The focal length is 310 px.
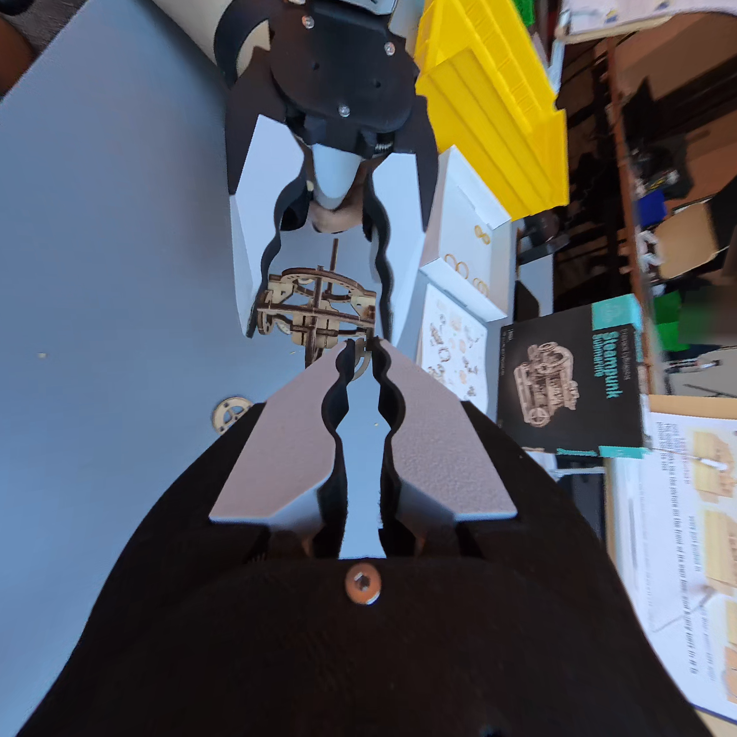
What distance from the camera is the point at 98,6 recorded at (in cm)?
20.3

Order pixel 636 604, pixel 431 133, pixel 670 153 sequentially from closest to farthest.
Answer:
1. pixel 431 133
2. pixel 636 604
3. pixel 670 153

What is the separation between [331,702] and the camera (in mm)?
39

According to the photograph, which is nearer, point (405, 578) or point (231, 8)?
point (405, 578)

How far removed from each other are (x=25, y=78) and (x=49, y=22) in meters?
1.140

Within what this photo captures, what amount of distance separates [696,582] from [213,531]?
0.489 metres

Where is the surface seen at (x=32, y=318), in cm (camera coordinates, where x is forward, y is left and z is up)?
(16.5, 17.9, 2.7)

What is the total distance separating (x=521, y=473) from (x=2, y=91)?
3.954ft

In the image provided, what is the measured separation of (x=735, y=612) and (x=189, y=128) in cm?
64.9

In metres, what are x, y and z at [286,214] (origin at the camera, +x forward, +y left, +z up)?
(0.181, 0.048, 0.090)

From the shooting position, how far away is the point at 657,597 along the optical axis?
326mm

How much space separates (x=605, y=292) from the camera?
5.569 ft

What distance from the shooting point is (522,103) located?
1.770 feet

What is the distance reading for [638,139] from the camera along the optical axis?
1.792 m

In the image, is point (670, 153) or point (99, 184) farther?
point (670, 153)

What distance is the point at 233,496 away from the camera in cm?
6.8

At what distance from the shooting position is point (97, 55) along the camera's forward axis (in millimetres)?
199
